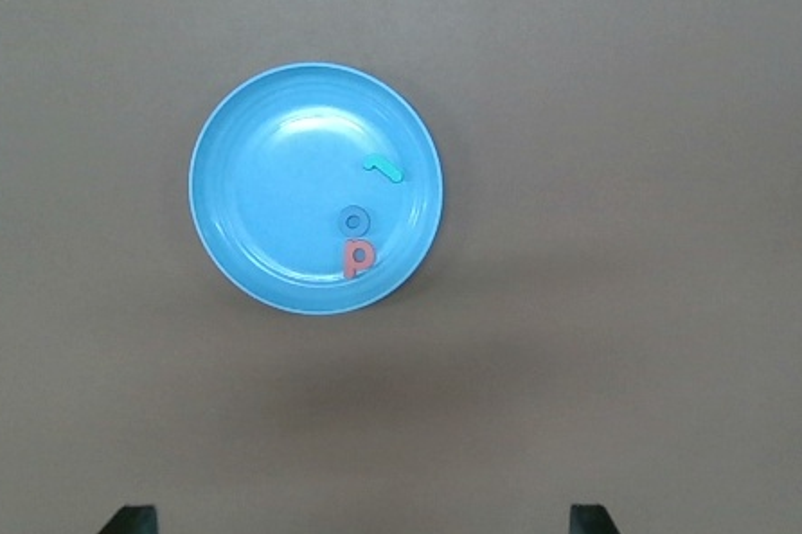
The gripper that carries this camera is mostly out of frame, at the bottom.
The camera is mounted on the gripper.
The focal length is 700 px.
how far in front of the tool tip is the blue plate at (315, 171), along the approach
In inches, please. approx. 16.0in
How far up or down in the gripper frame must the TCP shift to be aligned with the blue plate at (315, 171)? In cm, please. up by 9.5cm
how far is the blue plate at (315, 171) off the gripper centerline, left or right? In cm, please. left by 6.6cm
